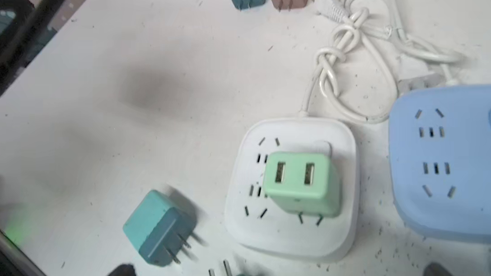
**Question:** Counting pixel columns from the left edge, does the white socket block @ (337, 241) come before the middle column?
**Answer:** No

**Question:** Ranking the objects by how close they appear to the image's bottom edge, closest first, does the white socket block @ (337, 241) rank above the blue socket block @ (476, 166)?
**Answer:** Yes

**Question:** From the middle of the image, which direction, left or right, should a sideways sweep go so that it reaches the border having never met the blue socket block @ (476, 166)?
**Answer:** Left

**Question:** Of the left or right border of the picture, which does the white socket block @ (337, 241) sit away from?
**Answer:** Left

**Question:** Cropping in from just one edge, from which edge, top or bottom, would the plug survive longer than the white socket block @ (337, 241)?
**Answer:** Bottom

**Question:** If the blue socket block @ (476, 166) is tapped gently on its left side as the camera sees it, so it shifts a bit, are the plug and the blue socket block @ (476, 166) closer together or further apart afterwards?
**Answer:** Further apart

